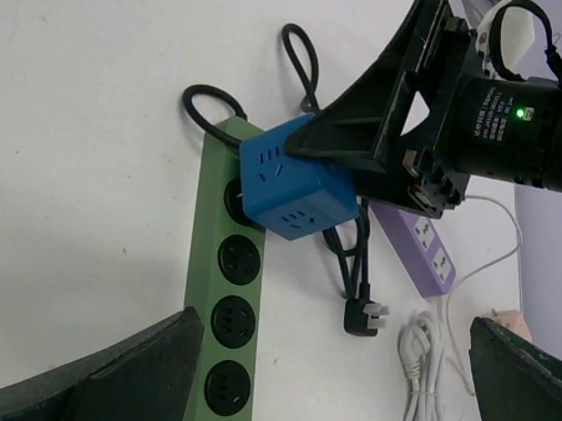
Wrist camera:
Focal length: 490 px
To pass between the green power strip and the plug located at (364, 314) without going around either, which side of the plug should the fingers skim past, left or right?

Left.

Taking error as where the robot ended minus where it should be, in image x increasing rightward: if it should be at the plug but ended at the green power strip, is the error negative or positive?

Negative.

